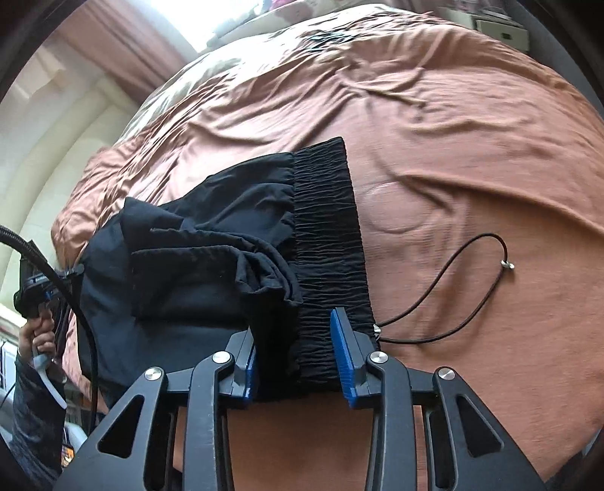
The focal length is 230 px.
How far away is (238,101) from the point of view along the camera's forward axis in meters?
0.359

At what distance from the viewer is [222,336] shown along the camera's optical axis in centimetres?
14.4

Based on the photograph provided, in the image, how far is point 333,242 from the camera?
0.141m

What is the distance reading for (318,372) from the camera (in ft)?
0.340

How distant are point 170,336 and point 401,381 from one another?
162 mm

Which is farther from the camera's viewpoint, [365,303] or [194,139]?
[194,139]

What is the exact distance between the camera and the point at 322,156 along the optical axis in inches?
6.81

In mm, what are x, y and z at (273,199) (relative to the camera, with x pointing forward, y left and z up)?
(169, 18, 40)

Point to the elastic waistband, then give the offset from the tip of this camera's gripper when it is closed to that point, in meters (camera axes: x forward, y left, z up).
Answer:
(328, 235), offset (0.014, -0.017, 0.049)

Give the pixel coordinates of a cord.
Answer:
[432, 287]

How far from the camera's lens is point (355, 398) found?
65 millimetres

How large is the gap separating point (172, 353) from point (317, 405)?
108 mm

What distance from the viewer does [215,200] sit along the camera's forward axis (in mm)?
200

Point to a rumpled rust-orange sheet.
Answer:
(472, 151)

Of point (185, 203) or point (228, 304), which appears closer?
point (228, 304)

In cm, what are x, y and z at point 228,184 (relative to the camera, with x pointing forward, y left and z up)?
(19.8, 6.0, 6.1)

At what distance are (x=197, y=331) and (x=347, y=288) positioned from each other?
0.105 meters

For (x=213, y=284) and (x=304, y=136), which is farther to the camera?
(x=304, y=136)

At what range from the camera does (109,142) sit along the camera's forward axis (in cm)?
99.7

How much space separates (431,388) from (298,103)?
0.323 metres
